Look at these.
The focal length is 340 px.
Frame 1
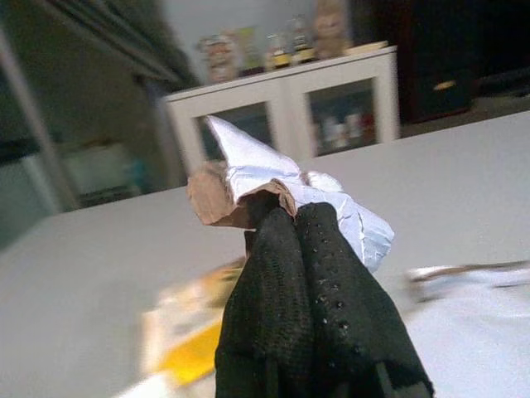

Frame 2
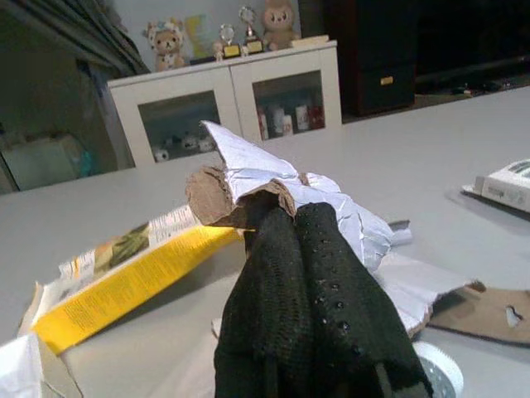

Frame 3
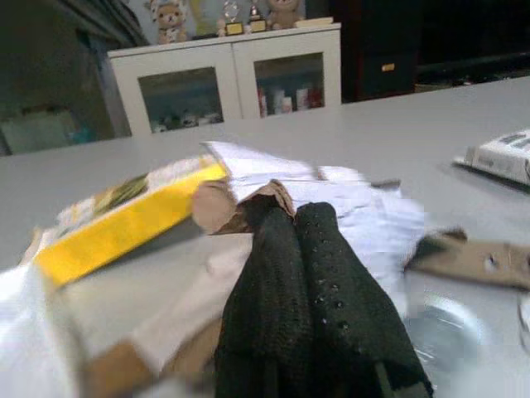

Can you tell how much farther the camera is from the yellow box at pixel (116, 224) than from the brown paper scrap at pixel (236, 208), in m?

0.165

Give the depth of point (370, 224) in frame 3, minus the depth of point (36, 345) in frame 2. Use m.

-0.079

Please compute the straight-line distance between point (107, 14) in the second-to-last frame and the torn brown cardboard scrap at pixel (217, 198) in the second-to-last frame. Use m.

1.354

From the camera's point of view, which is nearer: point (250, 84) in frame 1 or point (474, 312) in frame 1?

point (474, 312) in frame 1

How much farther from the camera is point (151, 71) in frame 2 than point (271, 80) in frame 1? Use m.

0.259

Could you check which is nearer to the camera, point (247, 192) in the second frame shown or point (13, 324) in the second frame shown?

point (247, 192) in the second frame shown

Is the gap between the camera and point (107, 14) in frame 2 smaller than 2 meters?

Yep

